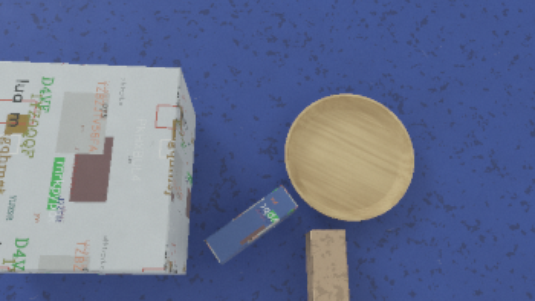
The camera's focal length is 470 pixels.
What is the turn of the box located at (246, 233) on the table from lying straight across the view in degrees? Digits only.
36
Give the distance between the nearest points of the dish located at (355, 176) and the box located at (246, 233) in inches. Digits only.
0.3
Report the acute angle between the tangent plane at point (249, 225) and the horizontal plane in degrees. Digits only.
0
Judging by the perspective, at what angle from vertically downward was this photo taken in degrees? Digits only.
16
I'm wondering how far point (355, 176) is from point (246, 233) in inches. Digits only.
3.4
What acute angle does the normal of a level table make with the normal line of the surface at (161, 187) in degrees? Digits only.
1
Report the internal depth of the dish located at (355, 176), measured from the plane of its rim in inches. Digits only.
0.4
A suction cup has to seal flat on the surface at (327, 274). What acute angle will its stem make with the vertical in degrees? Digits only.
0
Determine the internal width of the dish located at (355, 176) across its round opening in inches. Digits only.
3.2
